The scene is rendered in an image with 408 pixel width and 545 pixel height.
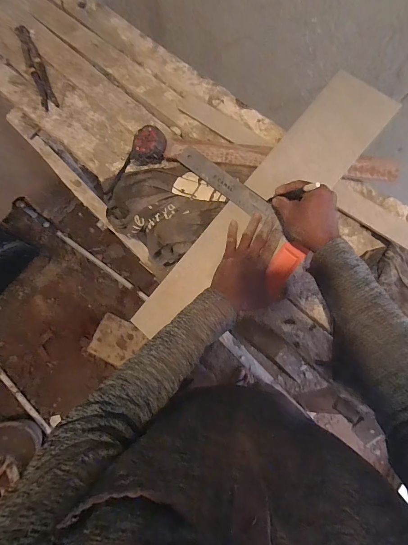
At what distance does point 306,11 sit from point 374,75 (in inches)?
7.74

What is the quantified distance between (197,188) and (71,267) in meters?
1.22

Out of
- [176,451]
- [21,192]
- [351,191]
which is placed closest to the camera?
[176,451]

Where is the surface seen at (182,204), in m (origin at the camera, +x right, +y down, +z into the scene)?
(-0.042, -0.132, 0.584)

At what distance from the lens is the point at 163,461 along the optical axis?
0.27 m

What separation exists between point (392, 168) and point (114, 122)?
0.55m

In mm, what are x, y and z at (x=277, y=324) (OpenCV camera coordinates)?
(125, 89, 517)

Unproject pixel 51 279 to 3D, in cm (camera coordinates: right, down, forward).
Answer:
(-79.7, 3.4, 157.1)

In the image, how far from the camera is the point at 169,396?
404 millimetres

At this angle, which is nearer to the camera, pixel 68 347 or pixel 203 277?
pixel 203 277

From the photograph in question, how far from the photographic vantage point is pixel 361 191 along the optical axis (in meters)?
0.54

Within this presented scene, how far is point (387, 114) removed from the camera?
1.697ft

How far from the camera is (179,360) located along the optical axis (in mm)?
420

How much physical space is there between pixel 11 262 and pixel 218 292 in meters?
1.38

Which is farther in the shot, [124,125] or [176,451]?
[124,125]

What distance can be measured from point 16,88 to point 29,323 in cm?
117.0

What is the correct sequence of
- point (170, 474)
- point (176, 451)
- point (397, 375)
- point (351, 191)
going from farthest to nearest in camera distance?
point (351, 191) > point (397, 375) > point (176, 451) > point (170, 474)

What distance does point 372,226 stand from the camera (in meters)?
0.52

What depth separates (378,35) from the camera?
0.59 m

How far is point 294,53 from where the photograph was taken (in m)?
0.72

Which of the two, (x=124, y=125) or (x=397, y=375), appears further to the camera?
(x=124, y=125)

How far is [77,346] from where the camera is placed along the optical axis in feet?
4.91

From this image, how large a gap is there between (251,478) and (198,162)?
503mm
